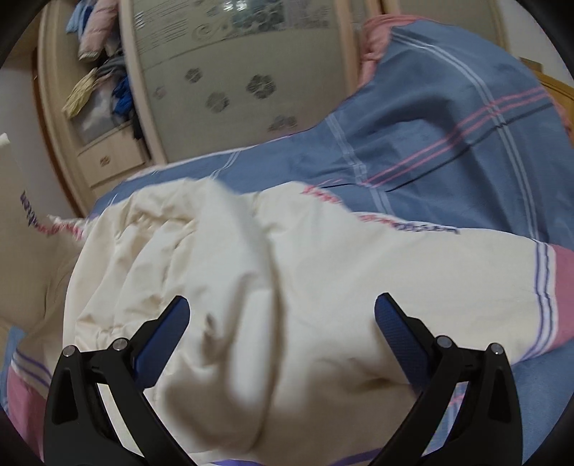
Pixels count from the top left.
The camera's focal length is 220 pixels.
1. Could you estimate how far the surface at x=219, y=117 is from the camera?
~66.5 centimetres
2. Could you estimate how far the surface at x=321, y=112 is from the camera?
~68.3 centimetres
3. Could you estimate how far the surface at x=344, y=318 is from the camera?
~15.4 centimetres
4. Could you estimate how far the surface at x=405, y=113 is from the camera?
~31.1 centimetres
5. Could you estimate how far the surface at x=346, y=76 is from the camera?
~59.5 centimetres
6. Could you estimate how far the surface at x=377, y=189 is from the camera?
~32.7 centimetres
